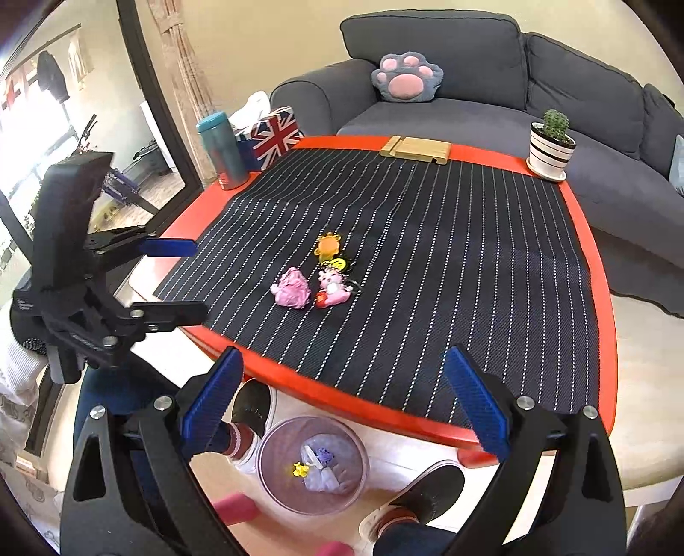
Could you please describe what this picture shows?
The picture shows black grippers with blue pads around a cloth-covered table holding small colorful toys and other household items, with a bin on the floor below and a gray sofa behind.

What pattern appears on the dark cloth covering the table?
The dark cloth has a pattern of thin white stripes.

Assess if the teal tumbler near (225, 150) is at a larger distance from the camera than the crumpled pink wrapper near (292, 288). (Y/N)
Y

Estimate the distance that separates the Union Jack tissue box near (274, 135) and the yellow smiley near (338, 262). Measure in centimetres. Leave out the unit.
39.1

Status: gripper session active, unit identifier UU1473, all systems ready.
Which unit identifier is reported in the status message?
The reported unit identifier is UU1473.

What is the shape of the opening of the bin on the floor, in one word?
Round

